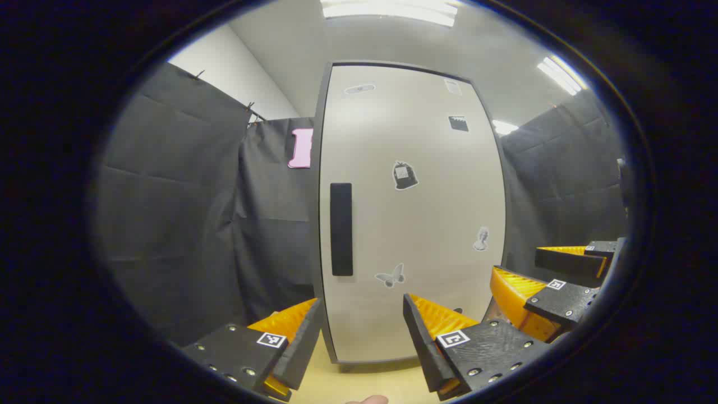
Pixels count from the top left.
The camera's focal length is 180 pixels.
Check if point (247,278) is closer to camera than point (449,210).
no

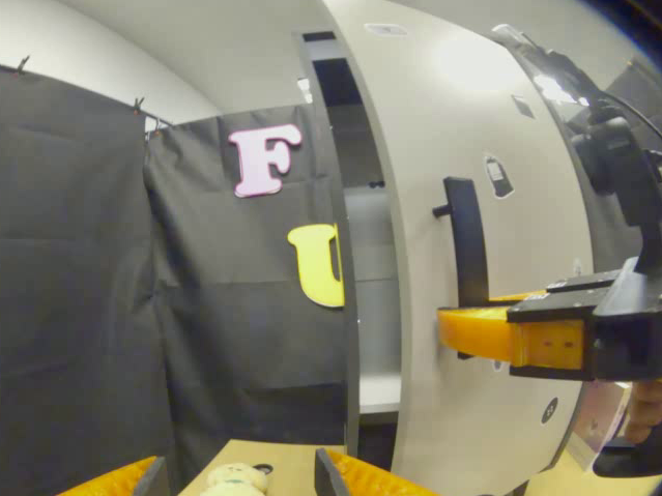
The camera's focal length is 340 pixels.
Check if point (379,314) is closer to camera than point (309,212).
yes

